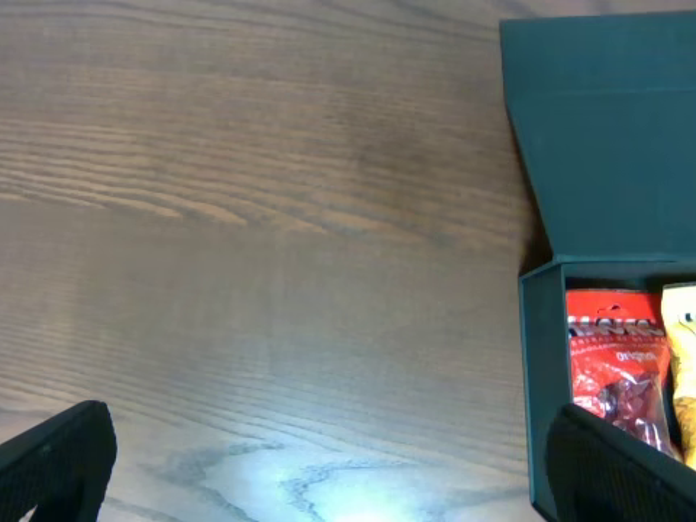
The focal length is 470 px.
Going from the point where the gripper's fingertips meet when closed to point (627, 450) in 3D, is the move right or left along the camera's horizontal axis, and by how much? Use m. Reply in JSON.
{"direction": "right", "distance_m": 0.048}

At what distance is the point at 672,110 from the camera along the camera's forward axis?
408 millimetres

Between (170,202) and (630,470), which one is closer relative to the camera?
(630,470)

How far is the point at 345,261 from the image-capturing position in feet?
1.347

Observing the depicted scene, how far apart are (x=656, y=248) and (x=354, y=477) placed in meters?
0.279

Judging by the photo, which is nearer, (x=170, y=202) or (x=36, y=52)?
(x=170, y=202)

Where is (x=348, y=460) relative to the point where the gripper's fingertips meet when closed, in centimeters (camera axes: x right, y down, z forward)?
(0.6, 12.9, 28.8)

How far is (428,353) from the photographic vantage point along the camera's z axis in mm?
395

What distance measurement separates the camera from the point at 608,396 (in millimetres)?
343

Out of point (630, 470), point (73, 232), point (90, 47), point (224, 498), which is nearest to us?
point (630, 470)

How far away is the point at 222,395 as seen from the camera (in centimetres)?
39.5

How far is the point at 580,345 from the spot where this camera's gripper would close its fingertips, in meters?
0.307

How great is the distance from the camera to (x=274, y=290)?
1.340 ft

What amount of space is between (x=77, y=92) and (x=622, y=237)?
0.493m

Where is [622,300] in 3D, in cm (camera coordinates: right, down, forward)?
(21.0, 3.1, 36.9)

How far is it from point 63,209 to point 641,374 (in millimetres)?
497

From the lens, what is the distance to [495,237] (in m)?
0.410

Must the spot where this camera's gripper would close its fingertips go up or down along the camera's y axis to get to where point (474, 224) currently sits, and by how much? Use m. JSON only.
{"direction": "up", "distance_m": 0.066}

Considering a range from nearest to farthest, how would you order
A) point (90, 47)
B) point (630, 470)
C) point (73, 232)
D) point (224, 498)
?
point (630, 470)
point (224, 498)
point (73, 232)
point (90, 47)

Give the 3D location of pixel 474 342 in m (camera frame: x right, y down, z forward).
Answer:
(0.104, 0.068, 0.395)

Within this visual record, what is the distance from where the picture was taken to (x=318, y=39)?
448mm

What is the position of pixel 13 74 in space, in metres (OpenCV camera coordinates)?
(-0.337, -0.188, 0.454)

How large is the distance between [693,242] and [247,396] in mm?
350

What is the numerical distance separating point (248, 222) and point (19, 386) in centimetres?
25.1

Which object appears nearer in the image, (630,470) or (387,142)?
(630,470)

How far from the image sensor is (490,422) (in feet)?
1.261

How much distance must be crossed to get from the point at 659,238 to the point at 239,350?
1.071ft
